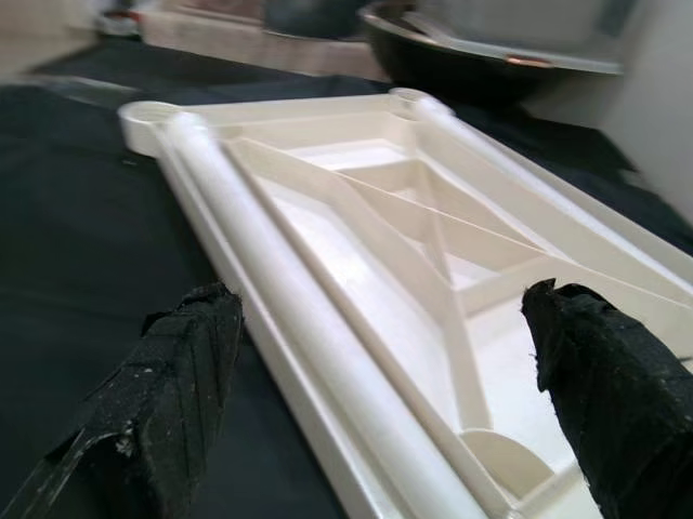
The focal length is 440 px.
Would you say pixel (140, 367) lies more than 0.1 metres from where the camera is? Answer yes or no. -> no
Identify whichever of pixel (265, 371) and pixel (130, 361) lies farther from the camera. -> pixel (265, 371)
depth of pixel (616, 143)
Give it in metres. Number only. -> 0.642
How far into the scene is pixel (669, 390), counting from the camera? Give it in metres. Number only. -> 0.063
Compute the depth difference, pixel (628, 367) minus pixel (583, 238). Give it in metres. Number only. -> -0.292
